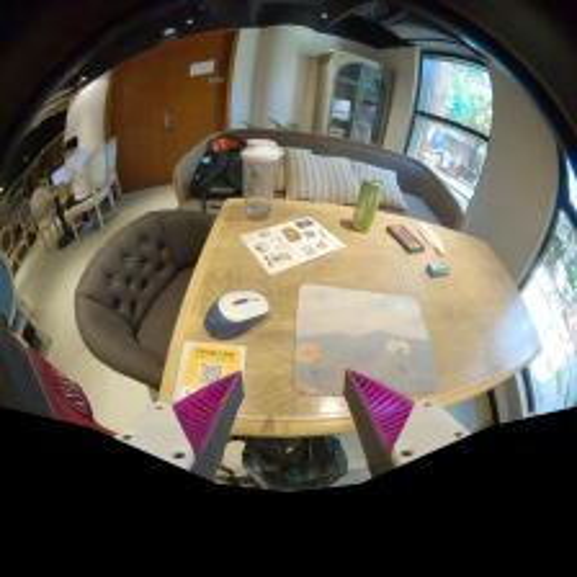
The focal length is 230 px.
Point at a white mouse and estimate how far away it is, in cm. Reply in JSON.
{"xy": [243, 305], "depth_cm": 35.5}
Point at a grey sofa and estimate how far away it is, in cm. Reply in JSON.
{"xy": [135, 279], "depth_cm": 62.8}
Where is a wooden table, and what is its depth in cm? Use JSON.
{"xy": [387, 271], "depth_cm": 49.1}
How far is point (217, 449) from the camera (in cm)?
8.4
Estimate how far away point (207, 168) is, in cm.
115.0
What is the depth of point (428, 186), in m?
1.334
